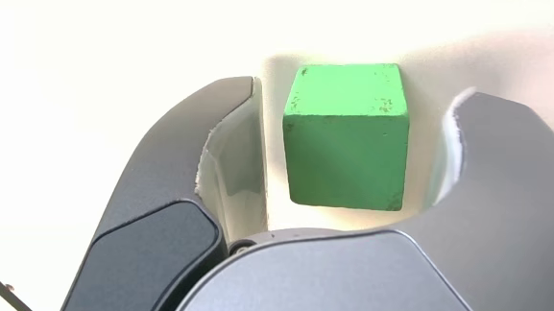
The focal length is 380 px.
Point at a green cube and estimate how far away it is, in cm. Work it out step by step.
Pixel: (347, 119)
Opposite edges: (283, 137), (407, 137)
Size in pixels = 407 - 283 = 124 px
True size ~ 3.7 cm
Distance = focal length * true size / size in pixels = 380 * 3.7 / 124 = 11.3 cm
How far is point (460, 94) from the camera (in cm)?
14.5
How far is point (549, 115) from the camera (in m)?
0.141
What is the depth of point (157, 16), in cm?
16.0
